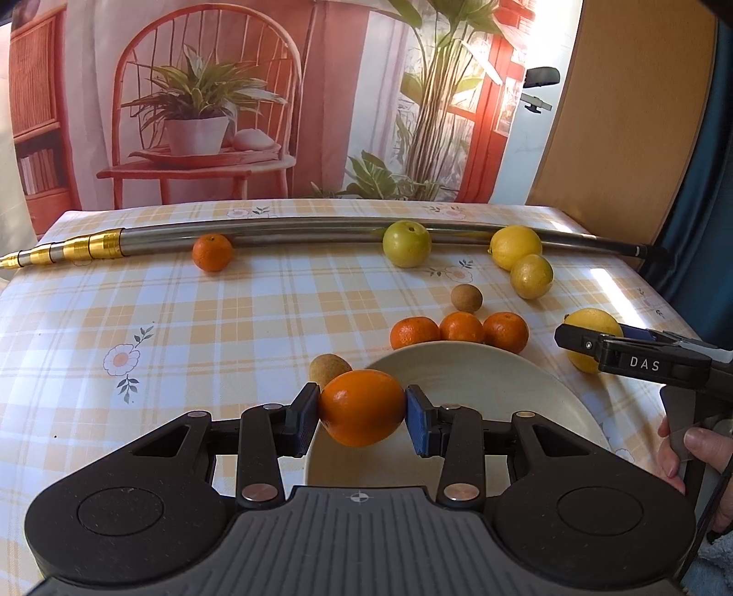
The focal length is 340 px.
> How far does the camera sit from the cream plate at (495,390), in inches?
8.9 inches
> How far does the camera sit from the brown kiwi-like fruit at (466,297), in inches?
11.4 inches
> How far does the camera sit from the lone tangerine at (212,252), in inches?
11.1 inches
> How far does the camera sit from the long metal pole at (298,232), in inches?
13.2 inches
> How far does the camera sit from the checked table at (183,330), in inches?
9.4 inches
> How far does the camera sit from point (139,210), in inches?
15.1 inches
